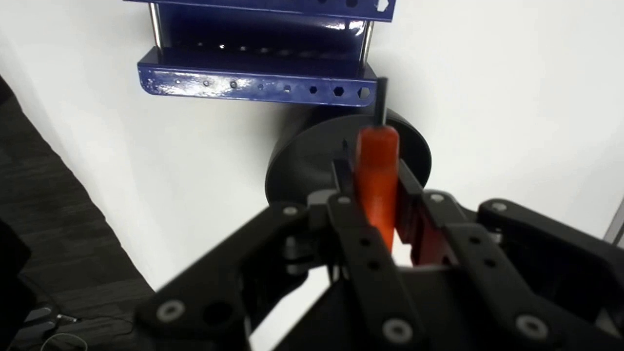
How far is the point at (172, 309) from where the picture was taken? Depth: 8.1 cm.
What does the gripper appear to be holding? It appears to be holding a tool with an orange-red handle and a thin dark shaft.
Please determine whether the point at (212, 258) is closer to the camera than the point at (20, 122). Yep.
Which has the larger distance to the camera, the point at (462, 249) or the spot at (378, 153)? The more distant is the spot at (378, 153).
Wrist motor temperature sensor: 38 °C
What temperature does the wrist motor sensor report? 38 °C
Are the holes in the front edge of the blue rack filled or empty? The holes in the rack's front edge look empty.
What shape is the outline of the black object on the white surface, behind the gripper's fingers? Round
